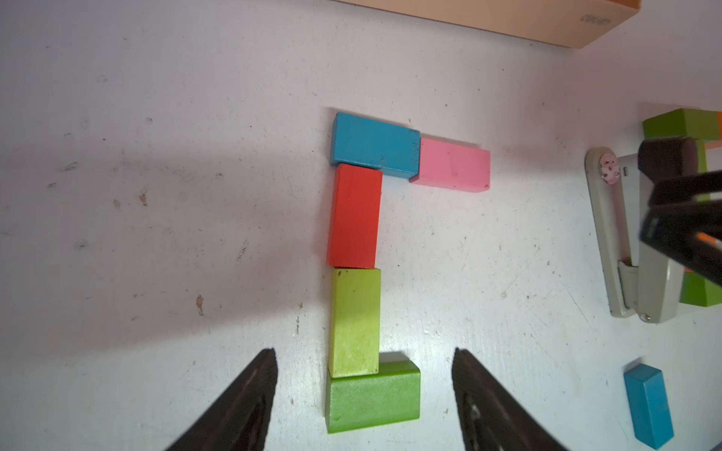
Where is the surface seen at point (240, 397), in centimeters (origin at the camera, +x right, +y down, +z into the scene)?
(-3.4, 4.5, 7.0)

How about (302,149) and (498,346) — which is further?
(498,346)

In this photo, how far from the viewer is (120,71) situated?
136mm

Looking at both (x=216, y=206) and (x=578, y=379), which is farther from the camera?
(x=578, y=379)

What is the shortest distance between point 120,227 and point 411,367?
0.18 meters

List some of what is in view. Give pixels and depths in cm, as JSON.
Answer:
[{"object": "pink block", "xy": [450, 167], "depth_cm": 17.7}, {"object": "lime block", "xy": [354, 321], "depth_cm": 15.2}, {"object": "red block", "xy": [354, 217], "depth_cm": 15.5}, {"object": "blue corner block", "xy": [375, 144], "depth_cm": 16.3}, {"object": "dark green block", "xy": [373, 398], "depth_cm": 15.4}]

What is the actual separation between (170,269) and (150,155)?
6.0cm

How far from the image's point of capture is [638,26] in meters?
0.28

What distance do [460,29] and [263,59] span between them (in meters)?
0.16

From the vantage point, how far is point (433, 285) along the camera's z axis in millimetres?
184

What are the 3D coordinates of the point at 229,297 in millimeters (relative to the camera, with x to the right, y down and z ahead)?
(-76, 41, 145)

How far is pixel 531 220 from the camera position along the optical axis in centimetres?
21.4

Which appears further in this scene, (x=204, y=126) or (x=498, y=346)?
(x=498, y=346)

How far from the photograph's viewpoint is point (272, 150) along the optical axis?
157mm

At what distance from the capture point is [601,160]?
9.13 inches

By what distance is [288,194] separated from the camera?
0.16 metres

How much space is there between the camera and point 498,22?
197 mm

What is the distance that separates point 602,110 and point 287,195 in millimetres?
312
